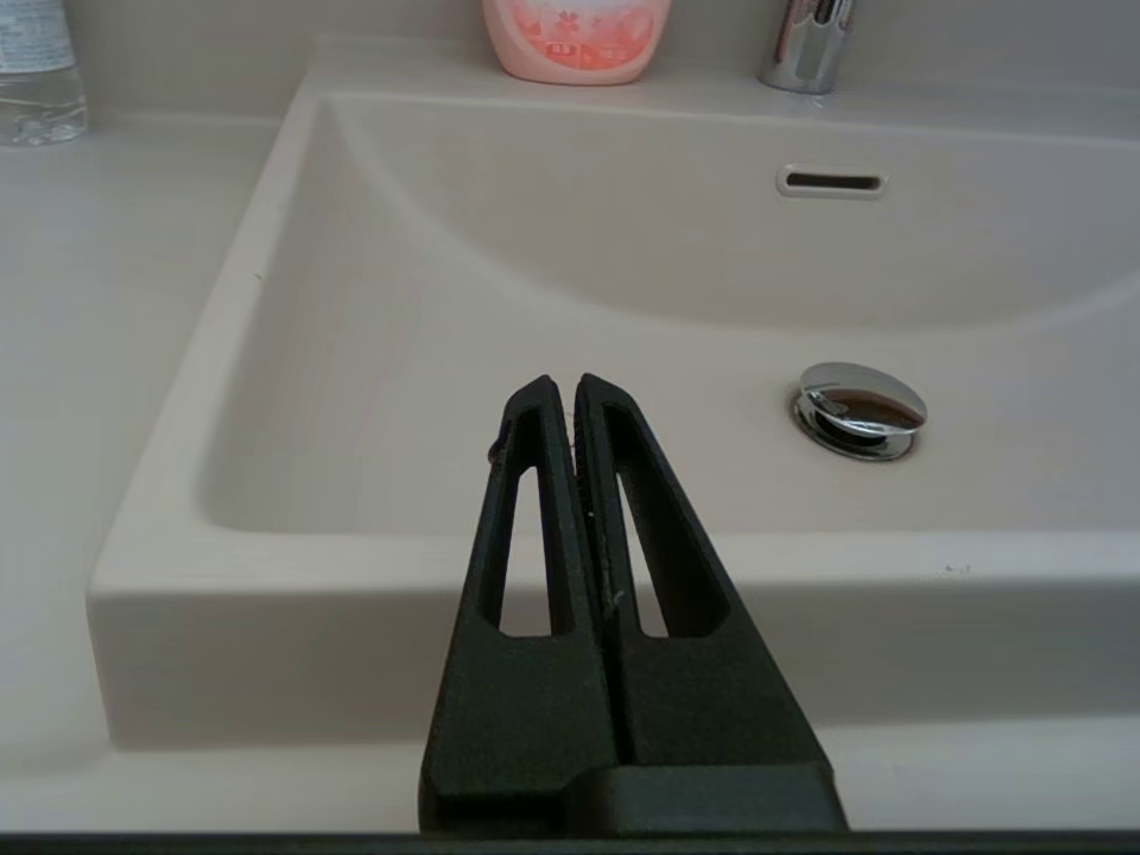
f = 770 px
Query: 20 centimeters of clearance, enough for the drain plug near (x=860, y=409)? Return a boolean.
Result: true
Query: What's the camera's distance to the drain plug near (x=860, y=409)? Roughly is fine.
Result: approx. 40 centimeters
